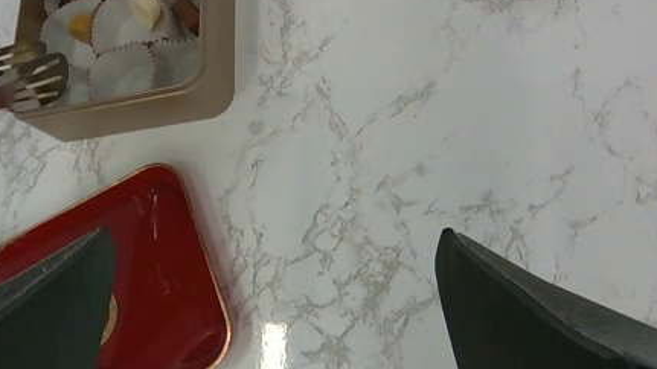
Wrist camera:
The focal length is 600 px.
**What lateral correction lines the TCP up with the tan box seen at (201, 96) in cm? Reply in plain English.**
Laterally, the tan box seen at (201, 96) lies away from the gripper tips by 5.6 cm left.

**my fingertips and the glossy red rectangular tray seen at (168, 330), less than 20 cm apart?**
No.

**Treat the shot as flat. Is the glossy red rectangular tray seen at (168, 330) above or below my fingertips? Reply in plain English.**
The glossy red rectangular tray seen at (168, 330) appears below the fingertips in the shot.

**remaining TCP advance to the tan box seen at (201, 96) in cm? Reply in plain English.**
The fingertips would draw level with the tan box seen at (201, 96) after a forward move of 25.8 cm.

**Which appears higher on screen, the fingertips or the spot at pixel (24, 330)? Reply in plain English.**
The fingertips are higher in the shot.

